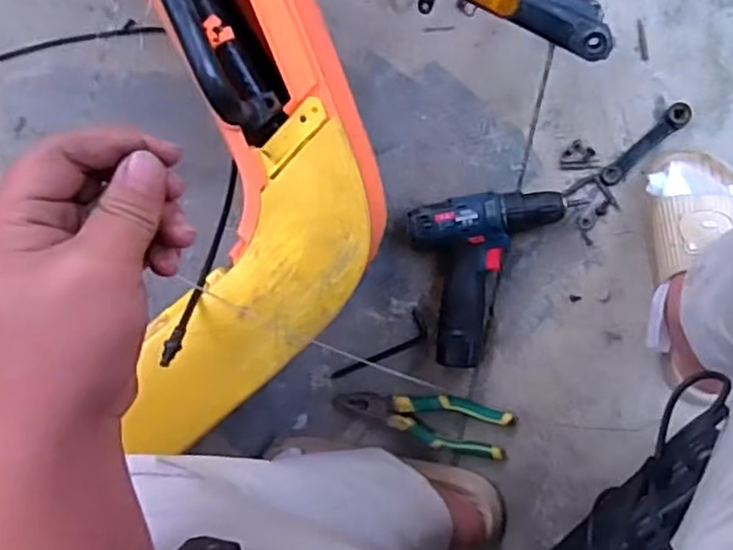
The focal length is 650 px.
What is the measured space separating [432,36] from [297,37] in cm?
33.5

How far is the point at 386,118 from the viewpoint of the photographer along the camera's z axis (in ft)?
2.672

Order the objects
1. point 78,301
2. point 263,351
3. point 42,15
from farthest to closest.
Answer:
point 42,15 → point 263,351 → point 78,301

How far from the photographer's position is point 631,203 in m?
0.733

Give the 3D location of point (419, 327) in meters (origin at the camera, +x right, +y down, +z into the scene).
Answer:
(0.067, 0.064, 0.801)

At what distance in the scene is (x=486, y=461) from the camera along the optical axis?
2.571 ft

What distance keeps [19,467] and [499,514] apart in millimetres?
598

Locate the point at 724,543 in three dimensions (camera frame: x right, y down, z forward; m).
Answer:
(0.187, 0.142, 0.319)

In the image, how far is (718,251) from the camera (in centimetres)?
55.7

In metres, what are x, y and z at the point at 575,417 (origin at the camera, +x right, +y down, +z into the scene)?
(0.249, 0.171, 0.751)

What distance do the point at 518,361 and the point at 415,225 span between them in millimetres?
206

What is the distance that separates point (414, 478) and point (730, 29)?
635 millimetres

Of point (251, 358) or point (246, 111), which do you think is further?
point (251, 358)

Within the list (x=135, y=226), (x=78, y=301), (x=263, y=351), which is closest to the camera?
(x=78, y=301)

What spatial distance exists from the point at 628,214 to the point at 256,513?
1.735 ft

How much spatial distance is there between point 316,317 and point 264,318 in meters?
0.041

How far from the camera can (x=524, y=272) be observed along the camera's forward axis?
0.771m

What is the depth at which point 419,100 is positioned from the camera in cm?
80.5

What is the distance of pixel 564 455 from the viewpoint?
759 millimetres

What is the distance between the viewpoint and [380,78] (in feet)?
2.676

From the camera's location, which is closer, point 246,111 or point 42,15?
point 246,111

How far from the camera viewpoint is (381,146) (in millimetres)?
816
